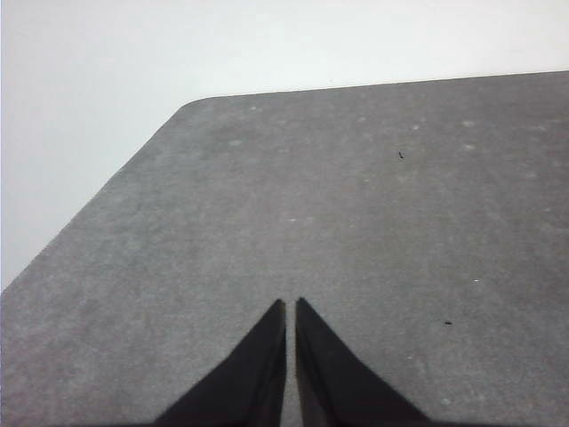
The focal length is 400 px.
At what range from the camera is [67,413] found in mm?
231

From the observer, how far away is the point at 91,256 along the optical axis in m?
0.356

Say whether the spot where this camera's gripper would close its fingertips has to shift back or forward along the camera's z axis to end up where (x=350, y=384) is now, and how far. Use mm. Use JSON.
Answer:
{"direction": "back", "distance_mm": 46}

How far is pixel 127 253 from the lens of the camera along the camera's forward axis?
35.4cm

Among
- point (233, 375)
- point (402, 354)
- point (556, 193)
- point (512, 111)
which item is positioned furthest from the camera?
point (512, 111)

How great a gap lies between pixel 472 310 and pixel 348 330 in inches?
3.21

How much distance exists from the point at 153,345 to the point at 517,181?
1.139 ft

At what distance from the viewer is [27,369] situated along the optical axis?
260 mm

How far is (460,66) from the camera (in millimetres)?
643

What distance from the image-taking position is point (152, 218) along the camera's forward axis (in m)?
0.396

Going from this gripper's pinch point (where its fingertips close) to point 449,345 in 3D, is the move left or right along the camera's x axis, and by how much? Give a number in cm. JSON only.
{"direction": "right", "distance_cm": 9.4}

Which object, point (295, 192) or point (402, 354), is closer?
point (402, 354)

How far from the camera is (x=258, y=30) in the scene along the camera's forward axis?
64.8cm

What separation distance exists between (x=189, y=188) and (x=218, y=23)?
347 millimetres

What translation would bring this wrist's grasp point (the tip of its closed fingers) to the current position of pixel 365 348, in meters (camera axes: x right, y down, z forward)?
(0.044, 0.052, 0.123)

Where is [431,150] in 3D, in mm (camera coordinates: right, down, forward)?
(158, -71, 457)

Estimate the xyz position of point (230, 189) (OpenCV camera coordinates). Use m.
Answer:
(-0.065, -0.027, 0.430)

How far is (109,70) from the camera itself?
70.7 cm

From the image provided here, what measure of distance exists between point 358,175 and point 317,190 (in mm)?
51

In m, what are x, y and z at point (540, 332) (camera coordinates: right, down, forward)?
(0.150, 0.071, 0.244)

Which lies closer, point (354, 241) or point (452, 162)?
point (354, 241)

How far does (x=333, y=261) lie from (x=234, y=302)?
8.2cm

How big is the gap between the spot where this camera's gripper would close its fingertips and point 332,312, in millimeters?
156

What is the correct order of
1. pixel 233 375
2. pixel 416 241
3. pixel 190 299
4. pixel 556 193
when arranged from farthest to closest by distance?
pixel 556 193, pixel 416 241, pixel 190 299, pixel 233 375

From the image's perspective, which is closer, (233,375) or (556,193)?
(233,375)

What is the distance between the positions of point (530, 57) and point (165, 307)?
649 millimetres

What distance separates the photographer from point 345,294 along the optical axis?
0.935 ft
